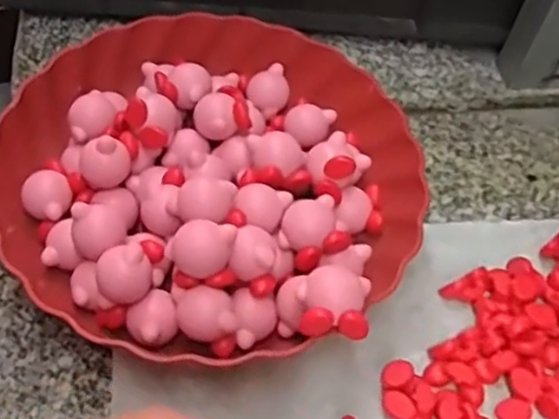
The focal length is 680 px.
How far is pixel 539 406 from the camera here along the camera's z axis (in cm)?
37.4

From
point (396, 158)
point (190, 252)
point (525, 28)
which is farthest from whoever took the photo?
point (525, 28)

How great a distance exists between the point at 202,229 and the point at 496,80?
0.293 m

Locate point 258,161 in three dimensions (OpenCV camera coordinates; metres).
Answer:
(-0.013, -0.028, 0.396)

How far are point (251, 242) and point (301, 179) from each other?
64 mm

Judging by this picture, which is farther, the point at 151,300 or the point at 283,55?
the point at 283,55

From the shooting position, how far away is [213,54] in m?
0.462

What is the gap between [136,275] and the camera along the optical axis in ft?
1.116

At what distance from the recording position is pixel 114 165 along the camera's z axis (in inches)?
14.95

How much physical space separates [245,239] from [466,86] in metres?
0.254

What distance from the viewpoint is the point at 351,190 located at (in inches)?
16.24

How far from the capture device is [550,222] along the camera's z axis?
0.454 meters

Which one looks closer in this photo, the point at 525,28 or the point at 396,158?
the point at 396,158

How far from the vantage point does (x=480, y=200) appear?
461mm

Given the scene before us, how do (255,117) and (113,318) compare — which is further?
(255,117)

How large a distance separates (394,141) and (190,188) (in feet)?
0.449

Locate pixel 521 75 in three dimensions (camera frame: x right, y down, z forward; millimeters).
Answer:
(174, -97, 510)

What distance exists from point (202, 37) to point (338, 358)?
0.755ft

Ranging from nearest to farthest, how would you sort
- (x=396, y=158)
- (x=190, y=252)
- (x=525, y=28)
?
1. (x=190, y=252)
2. (x=396, y=158)
3. (x=525, y=28)

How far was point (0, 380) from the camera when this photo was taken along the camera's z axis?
1.134 feet

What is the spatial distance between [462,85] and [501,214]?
114mm

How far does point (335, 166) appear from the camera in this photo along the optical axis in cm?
38.9

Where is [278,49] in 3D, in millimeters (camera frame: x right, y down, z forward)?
(-1, -109, 462)
